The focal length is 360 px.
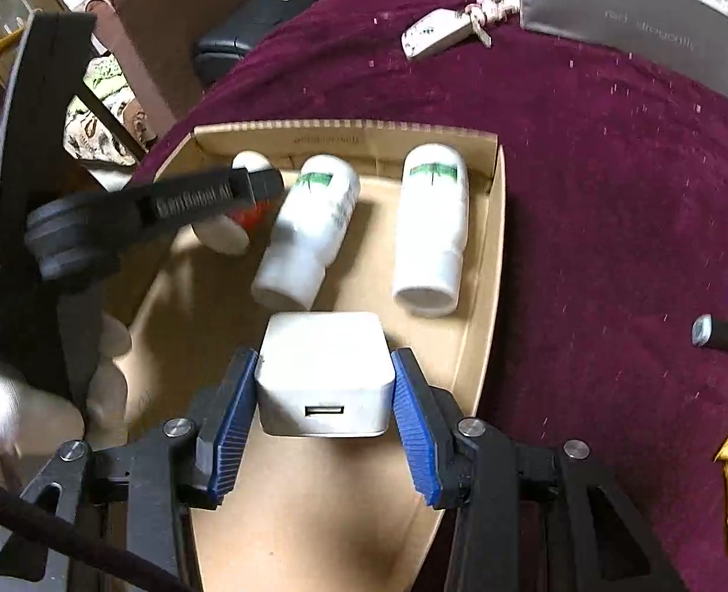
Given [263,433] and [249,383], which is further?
[263,433]

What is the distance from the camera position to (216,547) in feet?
0.43

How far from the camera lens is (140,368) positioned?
0.582 feet

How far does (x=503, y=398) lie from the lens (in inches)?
5.78

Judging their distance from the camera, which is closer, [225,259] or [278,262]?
[278,262]

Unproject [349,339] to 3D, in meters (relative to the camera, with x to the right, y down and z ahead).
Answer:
(-0.005, 0.015, 0.129)

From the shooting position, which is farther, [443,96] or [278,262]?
[443,96]

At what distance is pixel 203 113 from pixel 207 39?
1.01m

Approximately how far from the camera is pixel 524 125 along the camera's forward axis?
0.697 feet

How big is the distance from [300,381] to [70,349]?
79 mm

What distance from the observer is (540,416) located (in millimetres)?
140

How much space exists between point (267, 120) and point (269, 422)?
0.23 m

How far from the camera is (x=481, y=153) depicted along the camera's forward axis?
16.6 centimetres

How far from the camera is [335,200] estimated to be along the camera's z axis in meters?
0.17

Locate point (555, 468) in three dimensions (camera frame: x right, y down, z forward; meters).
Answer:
(0.047, 0.042, 0.072)

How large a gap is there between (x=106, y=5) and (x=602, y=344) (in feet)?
4.17

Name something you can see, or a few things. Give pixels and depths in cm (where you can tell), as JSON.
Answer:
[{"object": "white USB charger cube", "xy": [323, 376], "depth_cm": 10.9}, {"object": "shallow cardboard box", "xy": [488, 246]}, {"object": "grey gift box", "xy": [636, 15]}]

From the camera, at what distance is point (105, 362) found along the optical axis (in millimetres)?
115
